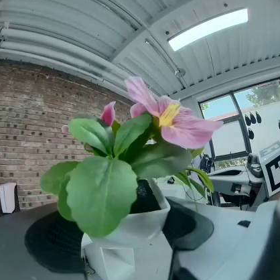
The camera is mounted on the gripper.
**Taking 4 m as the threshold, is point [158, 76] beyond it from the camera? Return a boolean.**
false

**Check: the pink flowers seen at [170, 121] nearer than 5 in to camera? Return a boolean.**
true

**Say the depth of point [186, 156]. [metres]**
0.071

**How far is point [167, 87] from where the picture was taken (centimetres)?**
248.6

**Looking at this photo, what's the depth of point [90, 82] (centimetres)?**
142.3

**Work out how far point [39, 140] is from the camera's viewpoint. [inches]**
28.8

